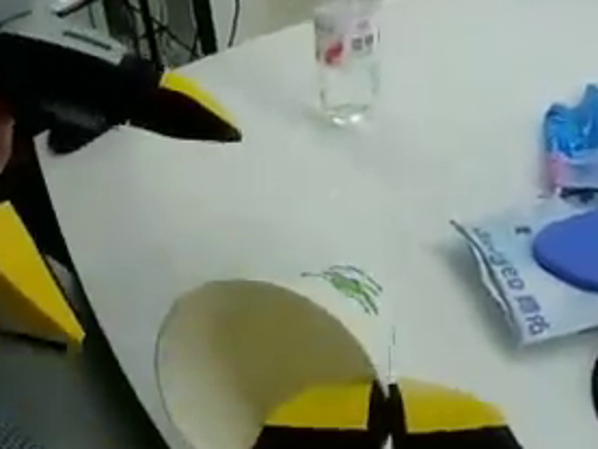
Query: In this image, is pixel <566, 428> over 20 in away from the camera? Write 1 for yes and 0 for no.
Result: 0
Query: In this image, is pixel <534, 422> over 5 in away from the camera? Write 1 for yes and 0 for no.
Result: 1
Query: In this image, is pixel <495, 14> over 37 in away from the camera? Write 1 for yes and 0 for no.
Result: 0
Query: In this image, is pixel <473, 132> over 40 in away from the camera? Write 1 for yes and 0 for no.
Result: 0
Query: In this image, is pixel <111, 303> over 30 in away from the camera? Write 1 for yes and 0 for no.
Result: 0
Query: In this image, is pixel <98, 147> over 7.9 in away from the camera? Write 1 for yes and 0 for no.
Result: 1
